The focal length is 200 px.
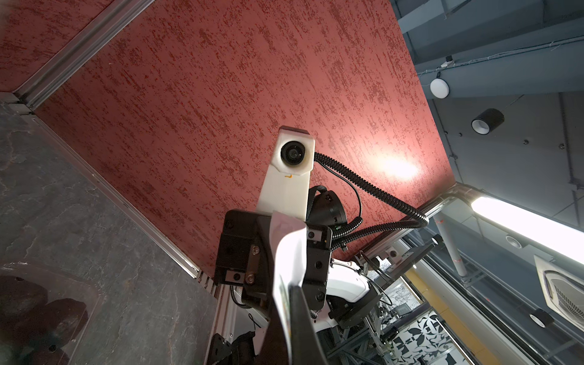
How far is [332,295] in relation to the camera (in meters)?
0.42

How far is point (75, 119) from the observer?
22.47 inches

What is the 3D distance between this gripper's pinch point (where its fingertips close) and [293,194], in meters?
0.10

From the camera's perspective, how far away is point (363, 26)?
0.60 meters

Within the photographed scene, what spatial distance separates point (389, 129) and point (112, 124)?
2.819 ft

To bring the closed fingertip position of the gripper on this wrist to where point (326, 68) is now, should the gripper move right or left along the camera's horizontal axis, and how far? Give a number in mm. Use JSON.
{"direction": "right", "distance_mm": 111}

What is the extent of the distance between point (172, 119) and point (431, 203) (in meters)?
0.96

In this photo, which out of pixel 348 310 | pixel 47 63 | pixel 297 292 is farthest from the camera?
pixel 47 63

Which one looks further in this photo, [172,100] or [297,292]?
[172,100]

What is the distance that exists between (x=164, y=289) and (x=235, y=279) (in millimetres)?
493

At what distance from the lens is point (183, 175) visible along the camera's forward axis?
65.8 cm

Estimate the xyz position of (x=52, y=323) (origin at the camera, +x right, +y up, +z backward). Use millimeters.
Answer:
(-319, -180, -275)

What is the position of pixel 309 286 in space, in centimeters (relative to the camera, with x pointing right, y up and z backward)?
(1.7, -8.7, -18.1)

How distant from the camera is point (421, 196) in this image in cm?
80.7

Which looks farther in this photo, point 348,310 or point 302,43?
point 302,43

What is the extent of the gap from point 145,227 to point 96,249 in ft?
0.54

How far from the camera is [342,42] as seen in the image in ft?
1.98

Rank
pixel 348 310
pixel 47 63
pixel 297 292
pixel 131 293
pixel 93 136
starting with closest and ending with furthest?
pixel 297 292
pixel 348 310
pixel 131 293
pixel 47 63
pixel 93 136

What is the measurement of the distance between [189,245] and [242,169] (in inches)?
12.78

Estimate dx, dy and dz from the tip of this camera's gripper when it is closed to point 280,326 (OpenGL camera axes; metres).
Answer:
(-0.003, 0.004, 0.025)

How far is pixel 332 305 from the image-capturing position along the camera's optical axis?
420mm

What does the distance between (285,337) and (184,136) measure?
665 mm

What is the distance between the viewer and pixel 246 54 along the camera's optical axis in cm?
58.1

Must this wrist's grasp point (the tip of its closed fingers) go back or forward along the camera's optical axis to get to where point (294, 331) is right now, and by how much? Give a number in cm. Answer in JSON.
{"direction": "back", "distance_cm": 2.7}

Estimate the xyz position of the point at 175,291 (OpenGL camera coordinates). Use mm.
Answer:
(-314, -282, -560)

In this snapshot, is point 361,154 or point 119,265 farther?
point 361,154

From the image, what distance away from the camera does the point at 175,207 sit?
2.249ft
